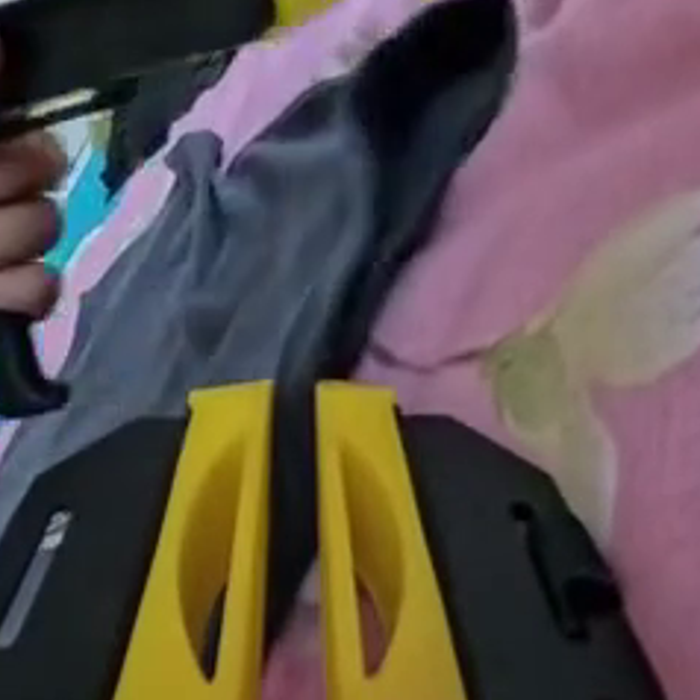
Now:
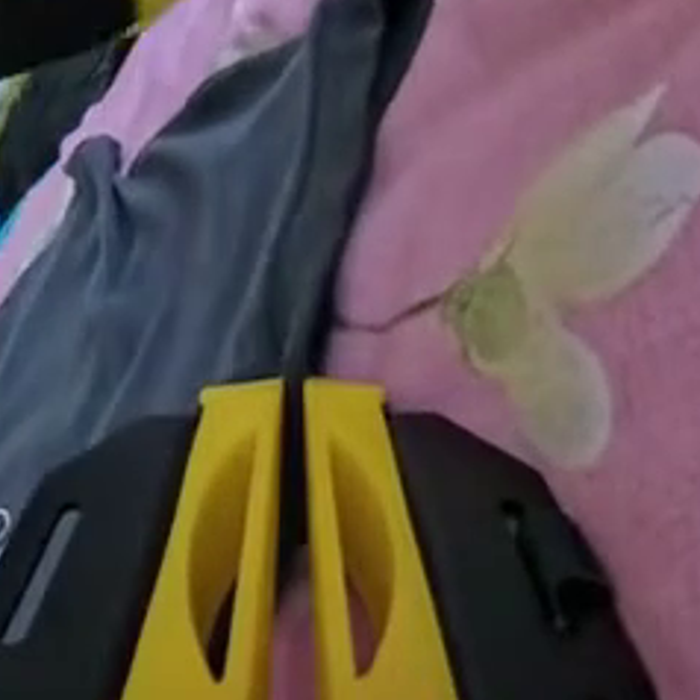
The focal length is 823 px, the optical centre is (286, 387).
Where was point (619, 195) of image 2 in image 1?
[675, 293]
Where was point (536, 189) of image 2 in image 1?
[597, 270]
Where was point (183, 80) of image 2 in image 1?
[286, 85]
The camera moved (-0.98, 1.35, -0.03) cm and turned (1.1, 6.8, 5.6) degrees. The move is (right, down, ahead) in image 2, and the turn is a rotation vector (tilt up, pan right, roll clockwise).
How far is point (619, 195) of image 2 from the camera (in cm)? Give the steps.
Same point in image 1: (675, 293)
Lens distortion: too large to triangulate
Estimated depth ≈ 12.2 cm
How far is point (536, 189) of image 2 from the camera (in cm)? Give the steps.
Same point in image 1: (597, 270)
Lens distortion: too large to triangulate
Estimated depth ≈ 14.1 cm
